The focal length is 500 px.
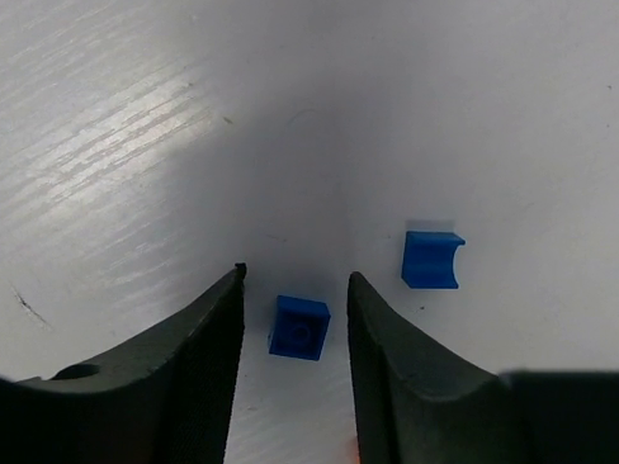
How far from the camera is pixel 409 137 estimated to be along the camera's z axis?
147 mm

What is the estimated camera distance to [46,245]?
0.467 ft

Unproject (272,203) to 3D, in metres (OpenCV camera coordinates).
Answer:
(-0.011, -0.008, 0.147)

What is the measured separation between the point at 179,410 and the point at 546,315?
5.35 inches

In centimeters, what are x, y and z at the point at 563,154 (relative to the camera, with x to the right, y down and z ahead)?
(8.0, -2.5, 15.5)

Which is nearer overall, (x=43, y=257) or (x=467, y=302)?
(x=43, y=257)

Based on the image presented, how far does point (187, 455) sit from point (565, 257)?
0.136 meters

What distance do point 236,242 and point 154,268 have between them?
26 millimetres

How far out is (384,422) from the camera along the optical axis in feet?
0.216

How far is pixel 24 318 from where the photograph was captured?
0.147m

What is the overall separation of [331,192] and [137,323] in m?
0.071

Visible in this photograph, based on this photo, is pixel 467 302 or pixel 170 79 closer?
pixel 170 79

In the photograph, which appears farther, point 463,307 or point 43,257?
point 463,307

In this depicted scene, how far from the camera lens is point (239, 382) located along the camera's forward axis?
16.2 centimetres

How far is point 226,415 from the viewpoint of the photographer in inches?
4.74

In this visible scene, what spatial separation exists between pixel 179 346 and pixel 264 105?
0.250 feet

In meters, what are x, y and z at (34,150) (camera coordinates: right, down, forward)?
(-0.075, -0.022, 0.135)

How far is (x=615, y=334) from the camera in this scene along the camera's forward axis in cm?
17.5

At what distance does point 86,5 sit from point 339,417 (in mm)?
146

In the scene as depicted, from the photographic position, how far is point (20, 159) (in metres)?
0.135

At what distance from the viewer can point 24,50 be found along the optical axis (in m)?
0.128
